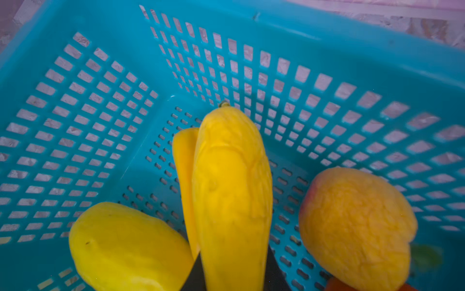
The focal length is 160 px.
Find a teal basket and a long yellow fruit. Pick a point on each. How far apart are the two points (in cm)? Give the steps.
Teal basket: pixel (117, 73), depth: about 14.5 cm
Long yellow fruit: pixel (231, 178), depth: about 6.5 cm
Offset in the image plane: about 12.5 cm
Depth offset = 14.5 - 6.5 = 8.0 cm
Straight-line distance = sqrt(offset in the image plane^2 + depth offset^2) = sqrt(12.5^2 + 8.0^2) = 14.8 cm
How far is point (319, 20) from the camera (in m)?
0.067
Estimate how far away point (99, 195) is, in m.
0.172
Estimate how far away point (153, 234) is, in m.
0.125
